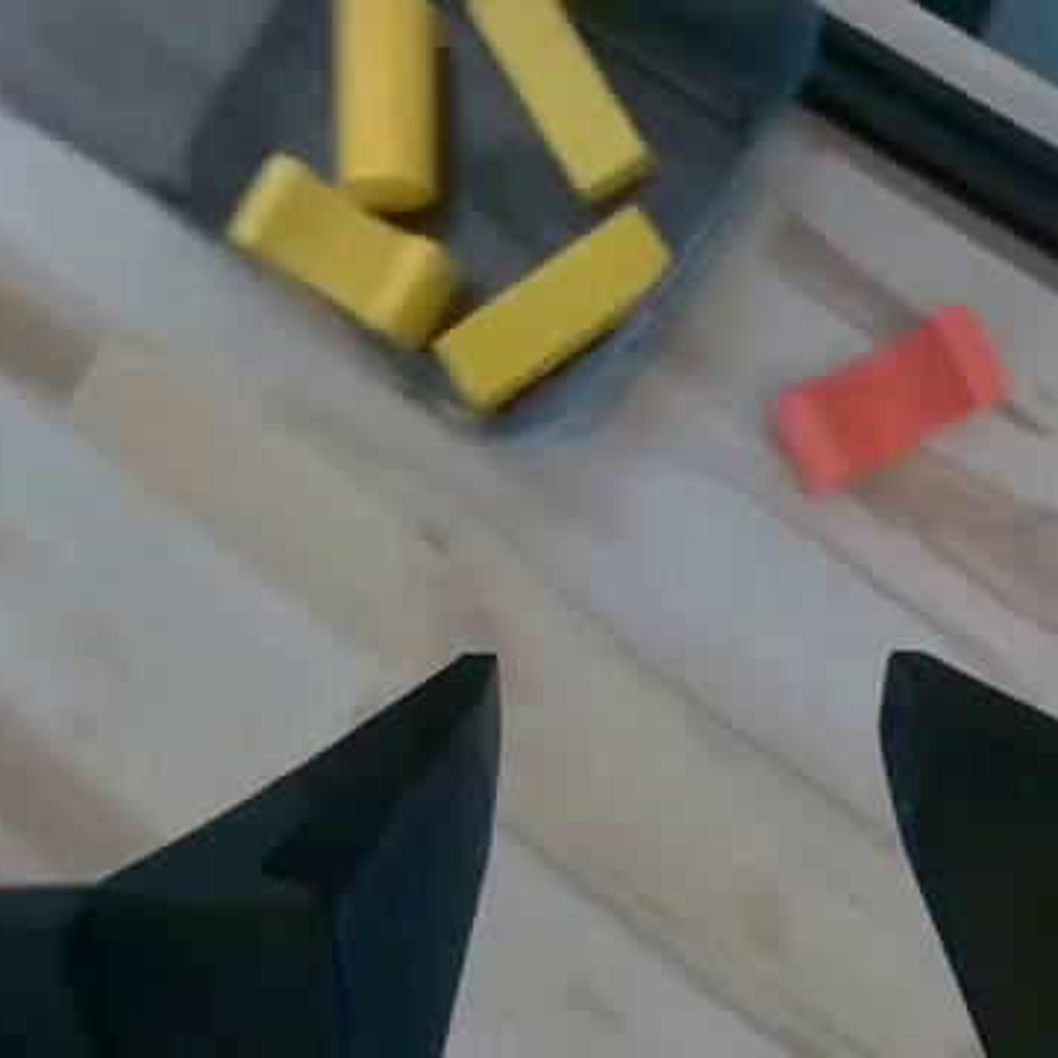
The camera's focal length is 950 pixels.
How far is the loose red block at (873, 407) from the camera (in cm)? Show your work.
Physical span ≈ 6.3 cm
Endpoints: (785, 454), (988, 347)
Span in the image = √((988 − 785)² + (454 − 347)²) = 229 px
Depth = focal length × physical span ÷ span in the image = 950 × 6.3 ÷ 229 = 26.1 cm
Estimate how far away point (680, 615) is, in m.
0.300
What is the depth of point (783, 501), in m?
0.297
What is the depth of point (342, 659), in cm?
31.6
